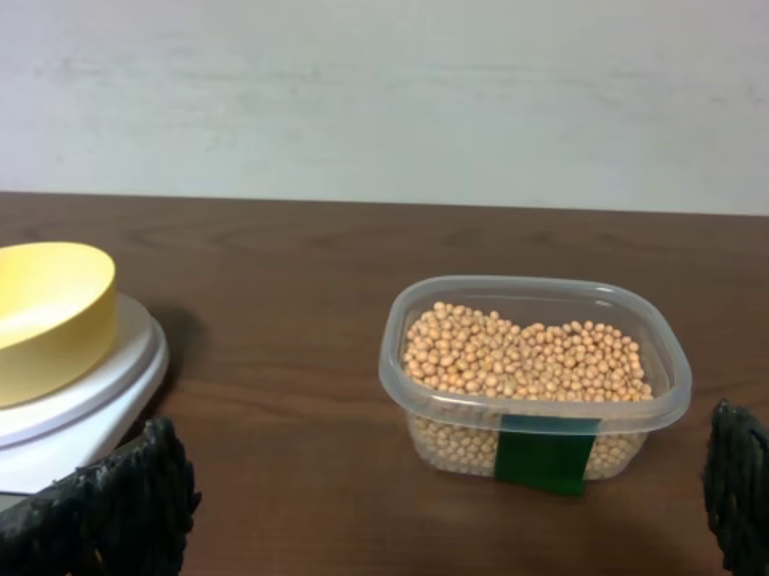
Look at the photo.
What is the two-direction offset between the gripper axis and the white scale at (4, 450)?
left: 9.1 inches, down: 4.9 inches

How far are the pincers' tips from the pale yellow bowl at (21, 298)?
around 14.1 inches

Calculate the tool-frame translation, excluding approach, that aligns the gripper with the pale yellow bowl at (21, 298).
left: 10.6 inches, down: 2.9 inches

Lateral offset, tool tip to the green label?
right: 2.2 inches

